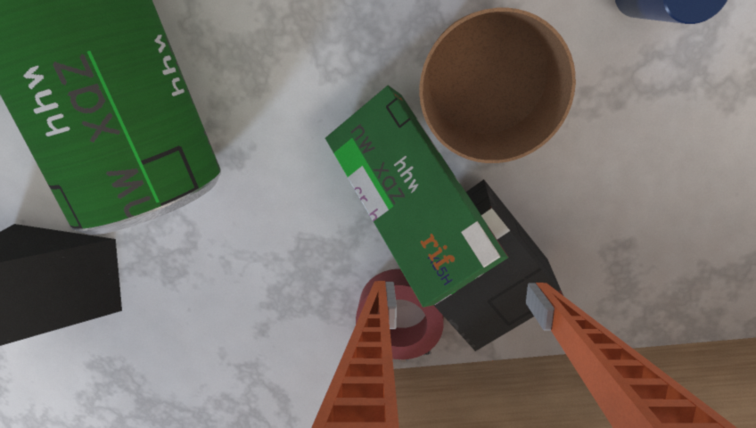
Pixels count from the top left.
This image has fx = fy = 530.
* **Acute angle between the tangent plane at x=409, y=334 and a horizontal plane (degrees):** 90
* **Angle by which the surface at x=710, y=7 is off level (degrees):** 0
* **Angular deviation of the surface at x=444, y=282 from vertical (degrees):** 56
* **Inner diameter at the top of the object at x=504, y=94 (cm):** 6
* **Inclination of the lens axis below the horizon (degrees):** 67
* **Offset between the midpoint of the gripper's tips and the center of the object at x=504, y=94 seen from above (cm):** 5
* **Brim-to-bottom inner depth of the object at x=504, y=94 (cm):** 4
